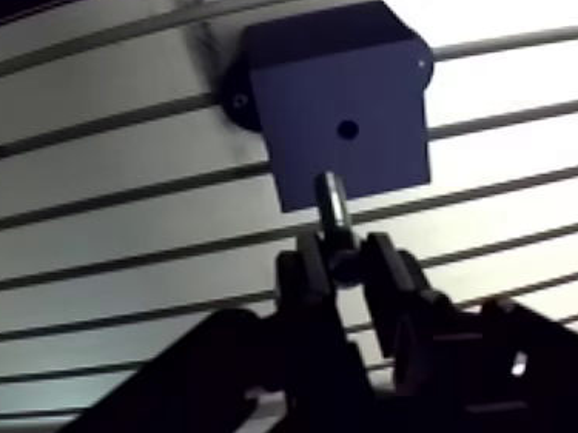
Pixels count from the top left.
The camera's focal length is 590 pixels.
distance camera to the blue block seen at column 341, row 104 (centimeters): 25.5
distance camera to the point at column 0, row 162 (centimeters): 33.3
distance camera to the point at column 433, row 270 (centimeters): 41.1
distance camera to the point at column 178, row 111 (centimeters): 32.8
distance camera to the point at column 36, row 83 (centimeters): 30.7
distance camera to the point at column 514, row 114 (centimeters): 34.9
